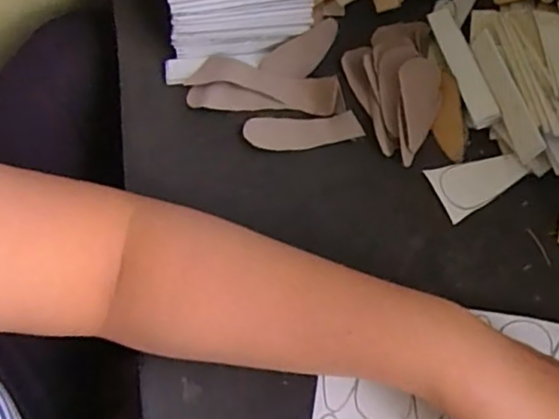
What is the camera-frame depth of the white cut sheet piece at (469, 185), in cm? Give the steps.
Edges: (439, 200), (515, 157)
True size across the line of sight ≈ 6.2 cm
Size in the image = √((515 - 439)² + (200 - 157)²) = 87 px
Focal length ≈ 590 px
Distance from the camera = focal length × true size / size in the image = 590 × 6.2 / 87 = 42.0 cm
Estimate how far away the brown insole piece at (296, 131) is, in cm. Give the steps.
Edges: (243, 136), (363, 128)
True size across the line of sight ≈ 8.9 cm
Size in the image = √((363 - 243)² + (136 - 128)²) = 120 px
Distance from the camera = focal length × true size / size in the image = 590 × 8.9 / 120 = 43.8 cm
